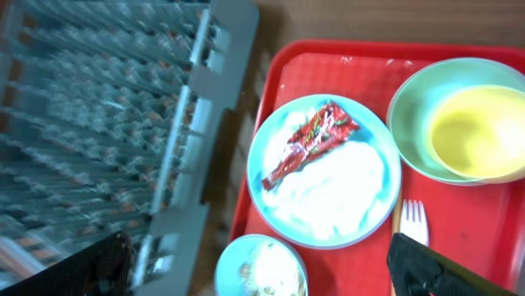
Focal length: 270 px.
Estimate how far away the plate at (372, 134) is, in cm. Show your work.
True size ≈ 18.6 cm
Opposite edges: (324, 94), (324, 248)
Size in pixels = 248 - 94 = 154 px
Depth = focal length × true size / size in pixels = 270 × 18.6 / 154 = 32.6 cm
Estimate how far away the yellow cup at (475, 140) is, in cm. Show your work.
True size ≈ 7.3 cm
Opposite edges: (475, 86), (475, 178)
Size in pixels = 178 - 86 = 92 px
Depth = focal length × true size / size in pixels = 270 × 7.3 / 92 = 21.4 cm
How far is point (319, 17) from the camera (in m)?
0.36
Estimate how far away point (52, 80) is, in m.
0.58
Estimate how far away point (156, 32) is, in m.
0.43
